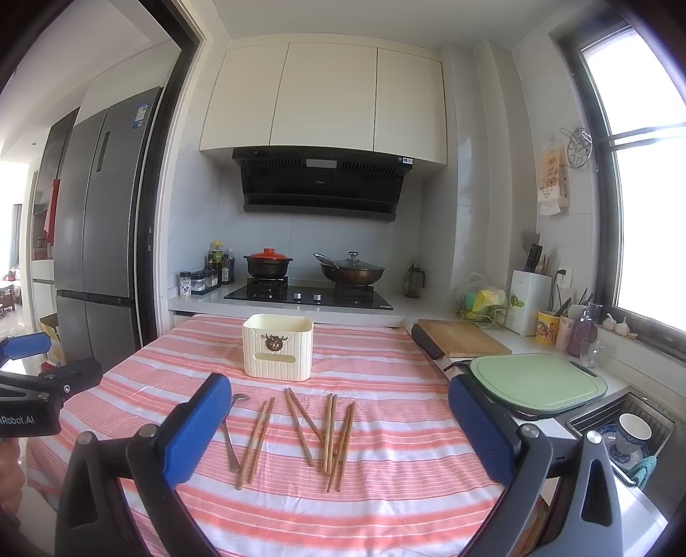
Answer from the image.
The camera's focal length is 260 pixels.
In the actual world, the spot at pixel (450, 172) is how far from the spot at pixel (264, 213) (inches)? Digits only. 42
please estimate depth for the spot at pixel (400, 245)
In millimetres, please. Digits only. 1561
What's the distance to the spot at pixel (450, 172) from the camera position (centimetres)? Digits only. 109
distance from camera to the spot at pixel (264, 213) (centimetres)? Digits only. 150
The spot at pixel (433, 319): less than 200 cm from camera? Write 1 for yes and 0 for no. 1
